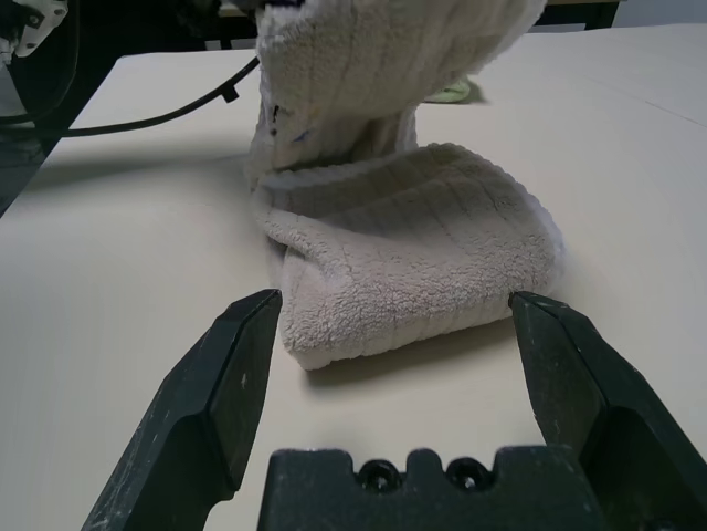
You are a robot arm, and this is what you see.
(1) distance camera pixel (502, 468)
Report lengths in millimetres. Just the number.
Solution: 60
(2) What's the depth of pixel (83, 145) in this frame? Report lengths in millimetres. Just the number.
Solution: 331
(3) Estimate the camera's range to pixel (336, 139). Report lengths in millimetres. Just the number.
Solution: 214
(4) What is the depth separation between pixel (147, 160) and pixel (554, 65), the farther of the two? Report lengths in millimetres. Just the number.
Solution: 289
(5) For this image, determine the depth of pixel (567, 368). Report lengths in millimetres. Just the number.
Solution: 89
